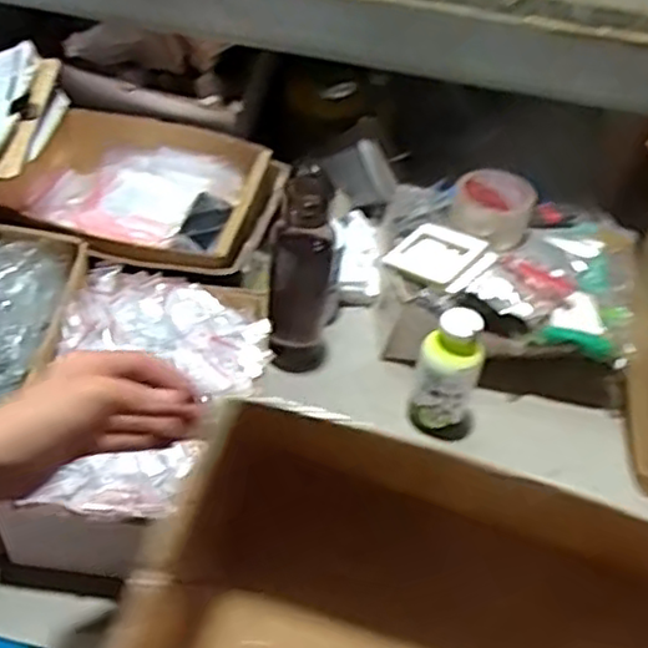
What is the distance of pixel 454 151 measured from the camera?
3.623ft

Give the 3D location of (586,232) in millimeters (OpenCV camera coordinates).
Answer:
(307, -107, 964)

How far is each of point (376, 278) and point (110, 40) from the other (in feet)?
1.324

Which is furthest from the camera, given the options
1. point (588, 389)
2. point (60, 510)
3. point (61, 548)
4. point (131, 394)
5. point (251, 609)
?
point (588, 389)

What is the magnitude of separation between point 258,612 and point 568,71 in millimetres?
681

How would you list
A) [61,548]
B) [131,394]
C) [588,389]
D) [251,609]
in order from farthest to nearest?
[588,389]
[61,548]
[131,394]
[251,609]

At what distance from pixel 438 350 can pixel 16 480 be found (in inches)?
17.52

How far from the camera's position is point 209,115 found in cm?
94.1

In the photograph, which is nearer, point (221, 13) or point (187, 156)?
point (221, 13)

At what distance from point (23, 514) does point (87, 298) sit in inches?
8.92

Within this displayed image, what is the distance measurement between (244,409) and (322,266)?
0.500 metres

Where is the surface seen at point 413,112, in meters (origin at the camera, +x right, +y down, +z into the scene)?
(0.120, -0.287, 1.110)

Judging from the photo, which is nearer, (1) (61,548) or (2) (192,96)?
(1) (61,548)

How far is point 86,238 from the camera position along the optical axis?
0.803 meters

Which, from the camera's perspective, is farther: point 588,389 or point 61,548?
point 588,389

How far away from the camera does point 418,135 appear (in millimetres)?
1102

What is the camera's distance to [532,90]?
86.8 centimetres

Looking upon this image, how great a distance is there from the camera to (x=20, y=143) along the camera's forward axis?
798 mm

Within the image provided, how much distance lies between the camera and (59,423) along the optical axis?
0.447m

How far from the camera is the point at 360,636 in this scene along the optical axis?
0.391 m

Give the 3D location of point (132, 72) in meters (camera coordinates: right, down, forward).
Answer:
(-0.232, -0.304, 0.975)

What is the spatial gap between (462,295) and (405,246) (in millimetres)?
93

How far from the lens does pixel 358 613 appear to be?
1.290 feet
